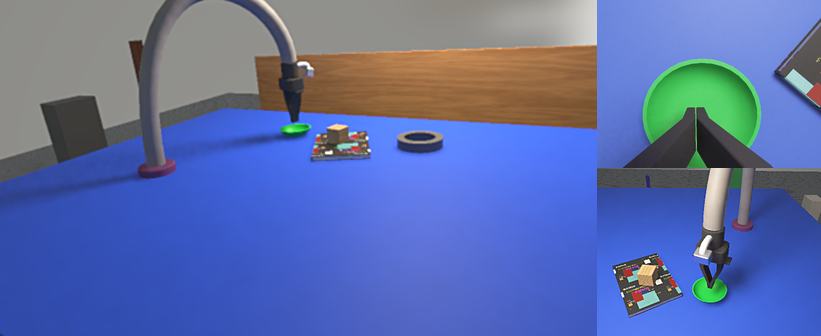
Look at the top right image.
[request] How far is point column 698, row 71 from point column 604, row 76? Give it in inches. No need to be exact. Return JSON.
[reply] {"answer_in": 3}
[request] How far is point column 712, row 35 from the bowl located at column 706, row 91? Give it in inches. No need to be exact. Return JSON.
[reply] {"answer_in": 2}
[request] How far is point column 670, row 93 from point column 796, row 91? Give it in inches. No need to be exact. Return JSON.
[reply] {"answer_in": 4}
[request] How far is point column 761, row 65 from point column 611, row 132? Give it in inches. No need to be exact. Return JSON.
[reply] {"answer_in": 6}
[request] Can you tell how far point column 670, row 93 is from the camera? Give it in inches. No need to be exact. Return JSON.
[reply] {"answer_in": 6}
